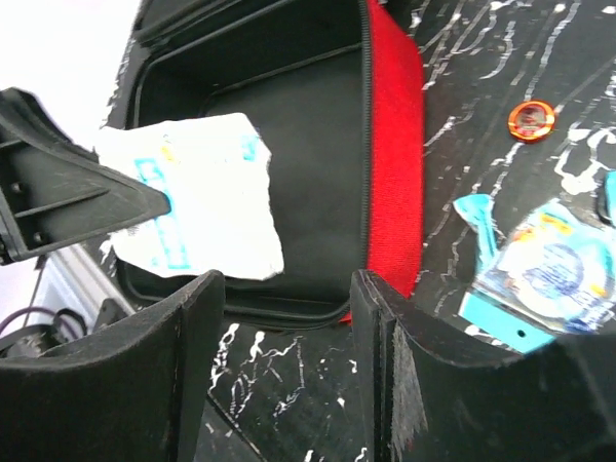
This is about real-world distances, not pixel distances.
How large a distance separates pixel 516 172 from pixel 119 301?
474mm

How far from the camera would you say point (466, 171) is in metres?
0.275

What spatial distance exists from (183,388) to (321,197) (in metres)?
0.254

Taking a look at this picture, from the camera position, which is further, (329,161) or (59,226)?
(329,161)

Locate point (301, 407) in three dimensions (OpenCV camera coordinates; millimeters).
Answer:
(-6, 148, 338)

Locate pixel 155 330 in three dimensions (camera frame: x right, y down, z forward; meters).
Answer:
(-0.032, 0.021, 0.085)

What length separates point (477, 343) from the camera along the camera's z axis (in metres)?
0.078

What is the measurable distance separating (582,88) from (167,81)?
33.9 centimetres

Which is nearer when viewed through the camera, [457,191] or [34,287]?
[457,191]

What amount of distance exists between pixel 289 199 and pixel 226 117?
0.497ft

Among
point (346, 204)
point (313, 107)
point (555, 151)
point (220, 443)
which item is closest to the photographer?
point (555, 151)

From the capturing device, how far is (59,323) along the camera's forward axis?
0.511m

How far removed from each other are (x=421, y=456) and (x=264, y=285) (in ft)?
0.993

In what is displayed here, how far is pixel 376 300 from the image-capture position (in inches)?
4.24

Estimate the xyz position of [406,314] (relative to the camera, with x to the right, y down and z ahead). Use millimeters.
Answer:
(23, 20, 96)

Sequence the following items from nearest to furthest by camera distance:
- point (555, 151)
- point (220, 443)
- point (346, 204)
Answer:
point (555, 151) → point (346, 204) → point (220, 443)

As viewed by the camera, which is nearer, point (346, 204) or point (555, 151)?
point (555, 151)

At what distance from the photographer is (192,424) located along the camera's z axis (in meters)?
0.105

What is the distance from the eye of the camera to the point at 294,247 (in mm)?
353

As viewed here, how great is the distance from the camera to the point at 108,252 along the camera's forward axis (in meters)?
0.542

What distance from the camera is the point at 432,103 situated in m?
0.294

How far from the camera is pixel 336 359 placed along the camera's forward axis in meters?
0.322
